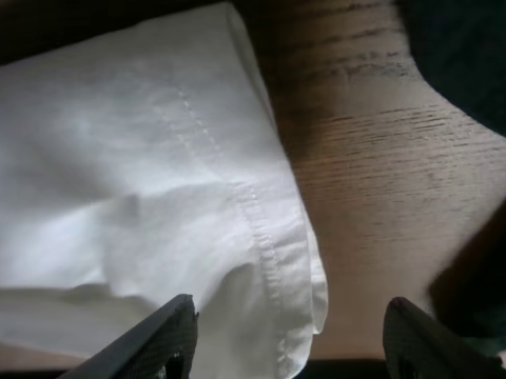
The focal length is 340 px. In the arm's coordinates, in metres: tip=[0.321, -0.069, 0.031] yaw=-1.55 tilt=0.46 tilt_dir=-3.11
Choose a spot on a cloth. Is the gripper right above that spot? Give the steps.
Cloth: pixel (130, 206)
Going straight down, the gripper lands at: (289, 206)
Offset right in the image ≈ -0.048 m
Offset up in the image ≈ 0.012 m
Image right, in the arm's axes = (cos(yaw), sin(yaw)) = (cos(-1.55), sin(-1.55)) = (0.021, -1.000)
Image up, in the arm's axes = (-sin(yaw), cos(yaw)) = (1.000, 0.021)
Move = offset right × image right + offset up × image up = -0.048 × (0.021, -1.000) + 0.012 × (1.000, 0.021) = (0.011, 0.048) m
Target = tip + move = (0.321, -0.069) + (0.011, 0.048) = (0.332, -0.021) m
Distance to move = √(0.011² + 0.048²) = 0.049 m
Lined up (within 0.02 m)? 0.049 ≥ 0.02, so no
